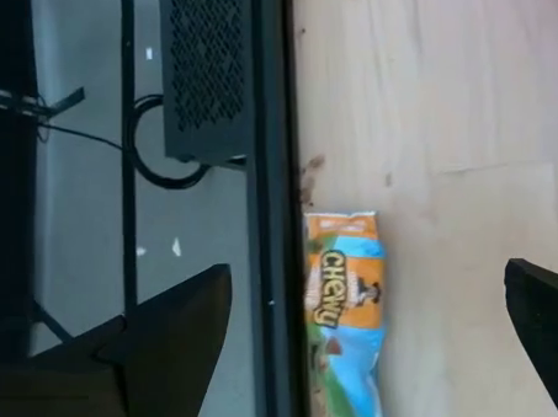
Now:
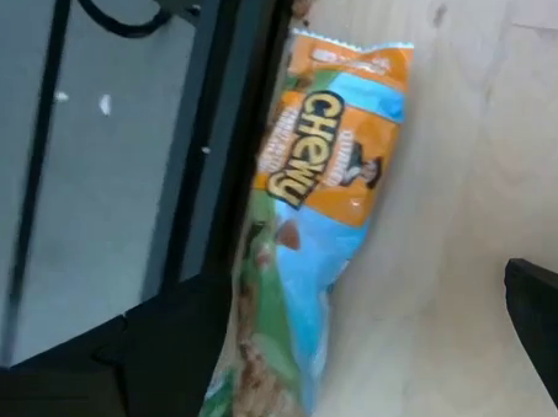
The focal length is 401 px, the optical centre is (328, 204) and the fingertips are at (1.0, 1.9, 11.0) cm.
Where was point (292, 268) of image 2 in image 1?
[341, 367]
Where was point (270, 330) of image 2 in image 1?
[339, 411]
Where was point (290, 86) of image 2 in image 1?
[311, 250]
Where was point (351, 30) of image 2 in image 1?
[339, 201]
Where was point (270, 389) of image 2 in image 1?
out of view
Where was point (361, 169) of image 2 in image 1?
[367, 292]
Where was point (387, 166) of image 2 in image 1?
[383, 287]
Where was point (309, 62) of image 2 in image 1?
[319, 230]
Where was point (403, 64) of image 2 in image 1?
[371, 223]
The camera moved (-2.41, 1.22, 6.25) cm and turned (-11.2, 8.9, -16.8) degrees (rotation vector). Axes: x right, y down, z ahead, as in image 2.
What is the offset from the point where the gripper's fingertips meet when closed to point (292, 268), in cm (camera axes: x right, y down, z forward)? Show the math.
Match in image 1: (341, 367)
Lens distortion: small
With the camera's turn undone = (341, 367) rotated by (11.2, -8.9, 16.8) degrees = (245, 272)
Shift in x = 245 - 292 = -47 px
Pixels from centre = 245 - 328 = -83 px
Depth = (focal length * move right - pixels from centre * move ahead) / shift = (401 * (-2.41) - (-83) * 6.25) / (-47) = (-966.41 - (-518.75)) / (-47) = -447.66 / (-47) = 9.5 cm
Right of the camera = (x - centre x) * depth / focal length = (292 - 328) * 9.5 / 401 = -0.9 cm
Down from the camera = (y - centre y) * depth / focal length = (268 - 204) * 9.5 / 401 = 1.5 cm
Offset = (right, down, depth) - fingertips = (-0.9, 1.5, 9.5) - (1.0, 1.9, 11.0) = (-1.9, -0.4, -1.5) cm
Between the fingers? yes
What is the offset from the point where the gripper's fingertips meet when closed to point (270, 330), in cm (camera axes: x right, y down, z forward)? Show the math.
Match in image 1: (339, 411)
Lens distortion: small
With the camera's turn undone = (339, 411) rotated by (11.2, -8.9, 16.8) degrees = (233, 309)
Shift in x = 233 - 270 = -37 px
Pixels from centre = 233 - 328 = -95 px
Depth = (focal length * move right - pixels from centre * move ahead) / shift = (401 * (-2.41) - (-95) * 6.25) / (-37) = (-966.41 - (-593.75)) / (-37) = -372.66 / (-37) = 10.1 cm
Right of the camera = (x - centre x) * depth / focal length = (270 - 328) * 10.1 / 401 = -1.5 cm
Down from the camera = (y - centre y) * depth / focal length = (330 - 204) * 10.1 / 401 = 3.2 cm
Offset = (right, down, depth) - fingertips = (-1.5, 3.2, 10.1) - (1.0, 1.9, 11.0) = (-2.5, 1.3, -0.9) cm
Between the fingers? maybe
